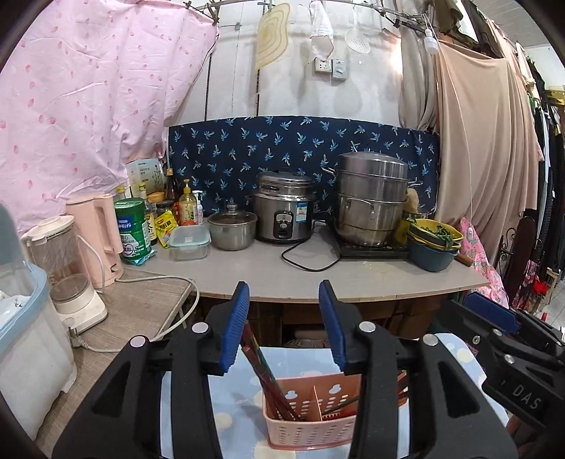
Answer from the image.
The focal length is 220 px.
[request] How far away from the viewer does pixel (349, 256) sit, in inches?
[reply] 29.6
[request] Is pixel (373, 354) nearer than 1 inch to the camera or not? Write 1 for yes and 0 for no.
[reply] 0
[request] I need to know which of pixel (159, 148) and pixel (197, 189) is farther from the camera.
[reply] pixel (197, 189)
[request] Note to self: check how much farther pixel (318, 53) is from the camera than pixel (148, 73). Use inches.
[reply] 4.8
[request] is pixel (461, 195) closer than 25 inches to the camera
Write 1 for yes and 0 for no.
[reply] 0
